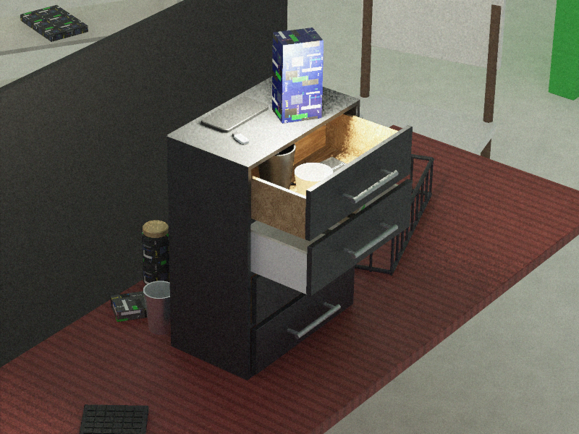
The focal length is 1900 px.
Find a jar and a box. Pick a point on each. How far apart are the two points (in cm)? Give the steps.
Jar: at (155, 252), depth: about 418.3 cm
Box: at (129, 306), depth: about 412.1 cm
Gap in the image plane: about 12.8 cm
Depth gap = 418.3 - 412.1 = 6.2 cm
Straight-line distance = sqrt(gap in the image plane^2 + depth gap^2) = sqrt(12.8^2 + 6.2^2) = 14.2 cm
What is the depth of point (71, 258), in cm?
462.8
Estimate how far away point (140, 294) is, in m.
4.17
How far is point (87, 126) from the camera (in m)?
4.51
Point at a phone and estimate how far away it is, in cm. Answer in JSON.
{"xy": [234, 114], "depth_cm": 385.5}
